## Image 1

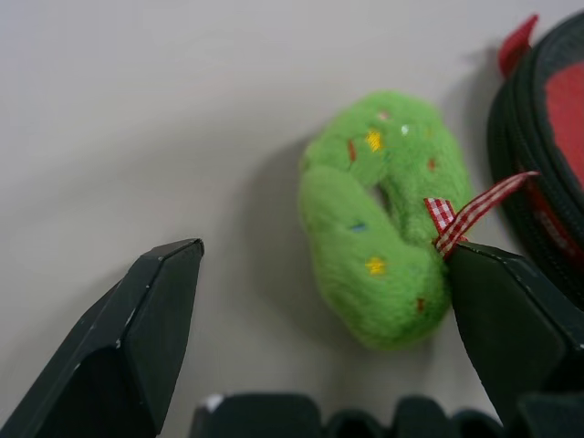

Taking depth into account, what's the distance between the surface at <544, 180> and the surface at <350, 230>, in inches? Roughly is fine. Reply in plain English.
Around 3 inches, point to point.

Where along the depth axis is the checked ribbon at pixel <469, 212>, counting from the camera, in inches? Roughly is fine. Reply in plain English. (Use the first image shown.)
Somewhere near 4 inches.

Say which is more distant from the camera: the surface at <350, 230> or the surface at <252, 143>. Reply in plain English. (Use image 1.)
I think the surface at <252, 143>.

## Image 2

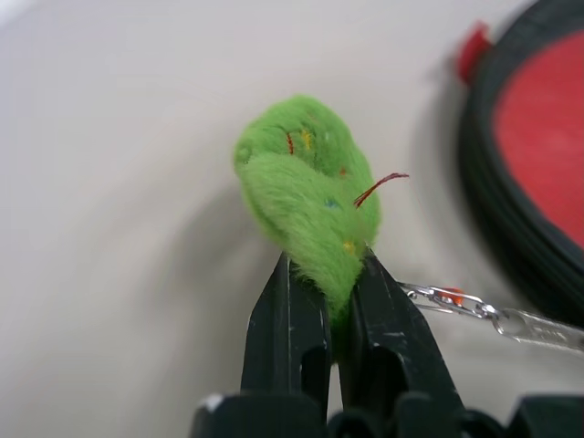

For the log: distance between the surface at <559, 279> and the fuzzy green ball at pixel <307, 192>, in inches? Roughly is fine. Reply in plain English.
3 inches or so.

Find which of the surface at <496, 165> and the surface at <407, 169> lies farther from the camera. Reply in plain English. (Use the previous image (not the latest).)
That's the surface at <496, 165>.

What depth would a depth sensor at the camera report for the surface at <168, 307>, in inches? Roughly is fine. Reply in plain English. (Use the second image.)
It's 5 inches away.

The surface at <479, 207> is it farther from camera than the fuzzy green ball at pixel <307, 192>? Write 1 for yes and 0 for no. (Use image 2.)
1

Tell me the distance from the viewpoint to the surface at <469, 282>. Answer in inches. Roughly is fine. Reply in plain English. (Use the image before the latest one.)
Approximately 3 inches.

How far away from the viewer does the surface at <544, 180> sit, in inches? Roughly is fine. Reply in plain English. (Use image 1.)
The depth is 5 inches.

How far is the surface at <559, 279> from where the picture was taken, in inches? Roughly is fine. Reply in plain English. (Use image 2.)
The depth is 4 inches.

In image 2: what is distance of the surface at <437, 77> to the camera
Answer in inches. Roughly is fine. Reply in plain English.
6 inches from the camera.

